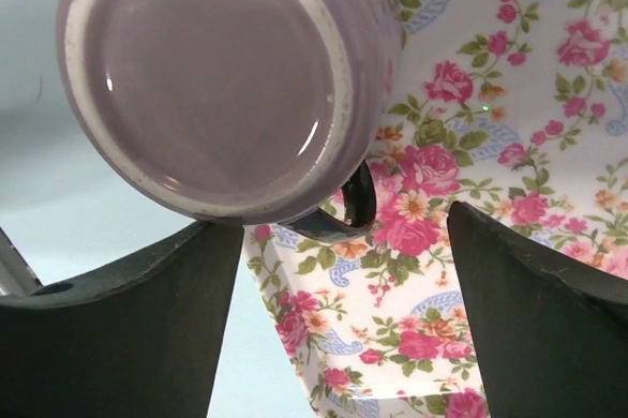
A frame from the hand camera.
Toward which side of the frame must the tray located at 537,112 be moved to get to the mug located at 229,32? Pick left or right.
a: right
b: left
b: left
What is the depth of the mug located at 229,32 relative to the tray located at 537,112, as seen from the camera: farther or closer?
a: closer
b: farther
a: closer
